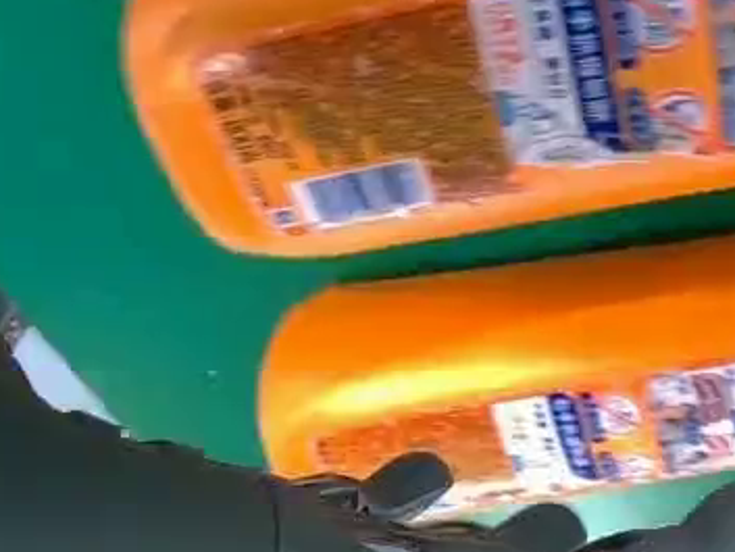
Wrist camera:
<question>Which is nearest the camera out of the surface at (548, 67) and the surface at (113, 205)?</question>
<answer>surface at (548, 67)</answer>
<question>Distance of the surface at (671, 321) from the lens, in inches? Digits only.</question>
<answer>10.2</answer>
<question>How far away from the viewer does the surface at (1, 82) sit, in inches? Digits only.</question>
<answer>12.7</answer>
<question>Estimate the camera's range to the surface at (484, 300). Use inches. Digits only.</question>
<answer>11.3</answer>
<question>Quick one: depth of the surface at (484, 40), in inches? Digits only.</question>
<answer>7.4</answer>
